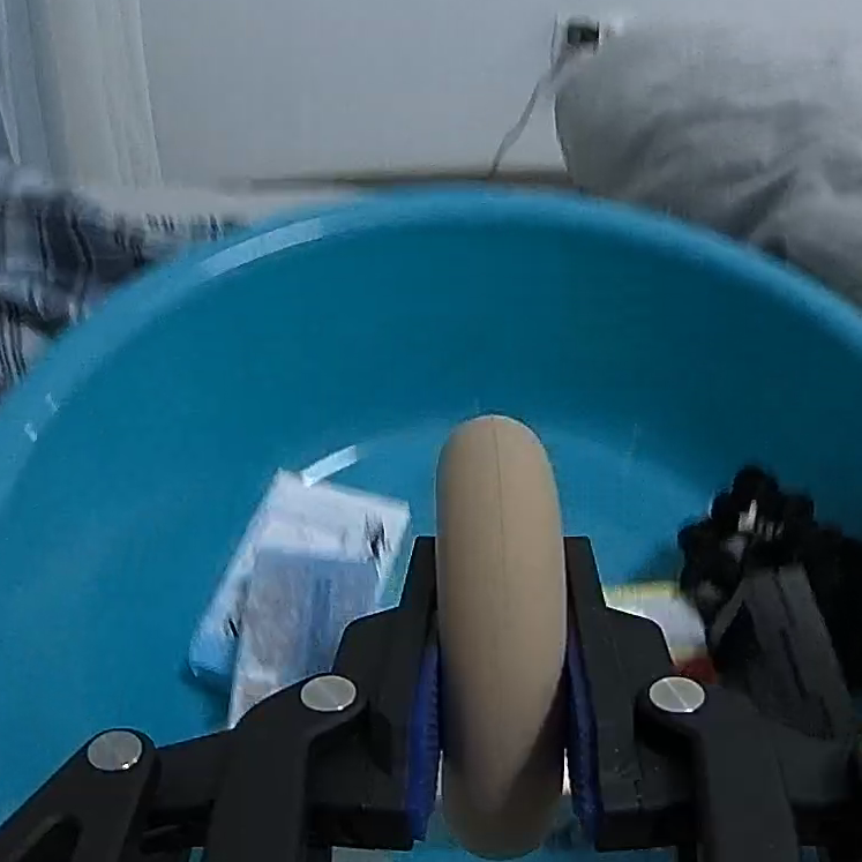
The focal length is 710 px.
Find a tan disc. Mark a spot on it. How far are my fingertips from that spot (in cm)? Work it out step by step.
Where the fingertips would meet: pixel (501, 558), depth ≈ 13.1 cm
Tan disc: pixel (501, 519), depth ≈ 8.6 cm
Ahead = object depth − fingertip depth = 8.6 − 13.1 = -4.5 cm
Right of the fingertips ≈ 0.0 cm
Down from the fingertips ≈ -1.7 cm
Total distance = √(ahead² + right² + down²) = √((-4.5)² + 0.0² + (-1.7)²) = 4.8 cm
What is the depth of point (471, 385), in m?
0.319
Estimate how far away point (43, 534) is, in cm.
17.6
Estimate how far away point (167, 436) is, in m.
0.234
